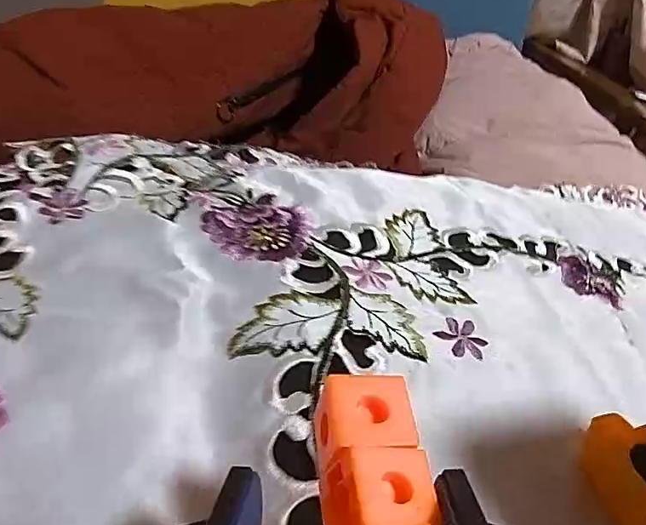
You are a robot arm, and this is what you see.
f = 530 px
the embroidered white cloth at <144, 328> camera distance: 223 mm
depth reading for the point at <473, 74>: 693 mm
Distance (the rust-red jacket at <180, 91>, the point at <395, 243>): 342 mm
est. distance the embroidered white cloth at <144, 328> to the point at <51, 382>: 50 mm
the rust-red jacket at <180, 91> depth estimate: 536 mm
